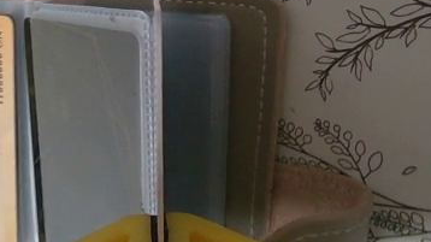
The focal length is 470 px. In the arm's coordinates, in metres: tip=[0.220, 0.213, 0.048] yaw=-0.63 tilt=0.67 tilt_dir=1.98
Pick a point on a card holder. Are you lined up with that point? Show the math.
Card holder: at (246, 95)
Where the gripper would land, going straight down: (227, 185)
Gap right in the image: about 0.005 m
Gap up in the image: about 0.024 m
Image right, in the arm's axes = (cos(yaw), sin(yaw)) = (cos(-0.63), sin(-0.63)) = (0.808, -0.589)
Image up, in the arm's axes = (-sin(yaw), cos(yaw)) = (0.589, 0.808)
Move = gap right * image right + gap up * image up = 0.005 * (0.808, -0.589) + 0.024 * (0.589, 0.808) = (0.018, 0.016) m
Goal = tip + move = (0.220, 0.213) + (0.018, 0.016) = (0.238, 0.229) m
Length of the move = sqrt(0.018^2 + 0.016^2) = 0.024 m
Lined up (within 0.02 m)? 0.024 >= 0.02, so no
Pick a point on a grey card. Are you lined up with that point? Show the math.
Grey card: at (89, 120)
Where the gripper would land, going straight down: (227, 185)
Gap right in the image: about -0.037 m
Gap up in the image: about 0.015 m
Image right, in the arm's axes = (cos(yaw), sin(yaw)) = (cos(-0.63), sin(-0.63)) = (0.808, -0.589)
Image up, in the arm's axes = (-sin(yaw), cos(yaw)) = (0.589, 0.808)
Move = gap right * image right + gap up * image up = -0.037 * (0.808, -0.589) + 0.015 * (0.589, 0.808) = (-0.021, 0.034) m
Goal = tip + move = (0.220, 0.213) + (-0.021, 0.034) = (0.199, 0.247) m
Length of the move = sqrt((-0.021)^2 + 0.034^2) = 0.040 m
Lined up (within 0.02 m)? 0.040 >= 0.02, so no
